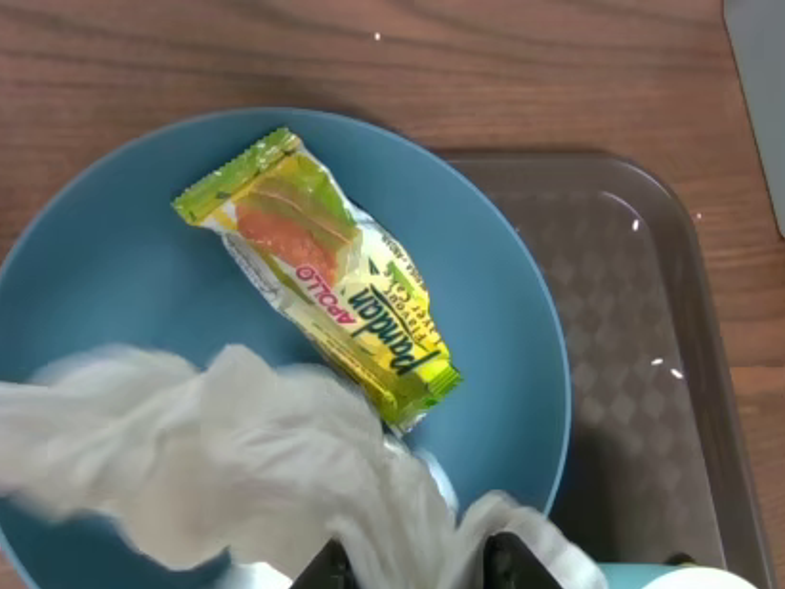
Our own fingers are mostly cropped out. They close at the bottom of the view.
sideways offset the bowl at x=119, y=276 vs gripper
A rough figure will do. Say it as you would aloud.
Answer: left one hundred fifteen millimetres
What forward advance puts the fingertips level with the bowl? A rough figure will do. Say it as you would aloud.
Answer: one hundred fifty-four millimetres
